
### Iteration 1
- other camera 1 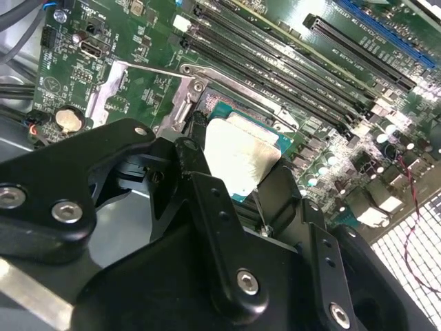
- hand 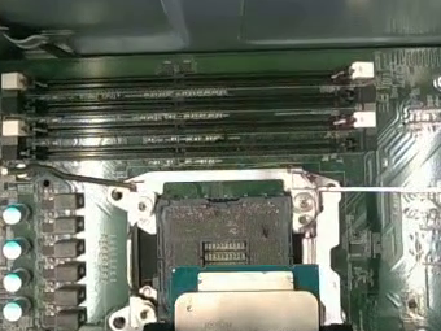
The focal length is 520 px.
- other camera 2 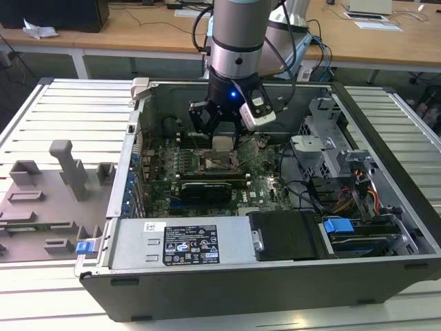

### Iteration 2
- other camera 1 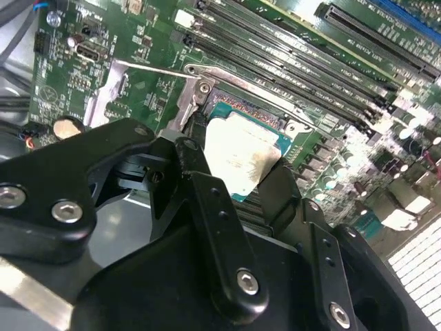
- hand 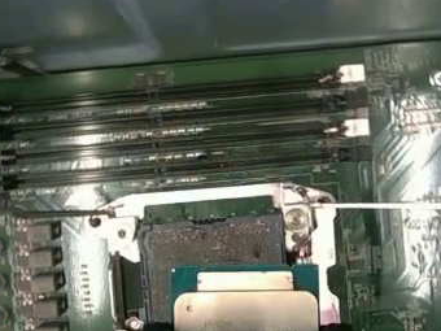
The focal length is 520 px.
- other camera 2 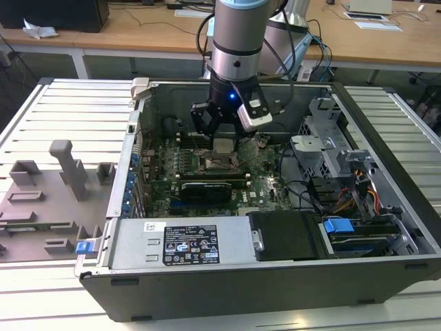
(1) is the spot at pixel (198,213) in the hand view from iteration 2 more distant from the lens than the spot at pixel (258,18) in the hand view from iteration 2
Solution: yep
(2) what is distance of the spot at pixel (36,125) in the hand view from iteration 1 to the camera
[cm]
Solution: approx. 22.2 centimeters
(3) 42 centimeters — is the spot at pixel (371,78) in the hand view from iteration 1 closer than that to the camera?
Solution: yep
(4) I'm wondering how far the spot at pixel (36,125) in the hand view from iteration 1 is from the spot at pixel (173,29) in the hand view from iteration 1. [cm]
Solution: approx. 7.3 centimeters
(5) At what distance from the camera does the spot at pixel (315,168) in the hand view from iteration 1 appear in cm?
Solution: approx. 22.9 centimeters
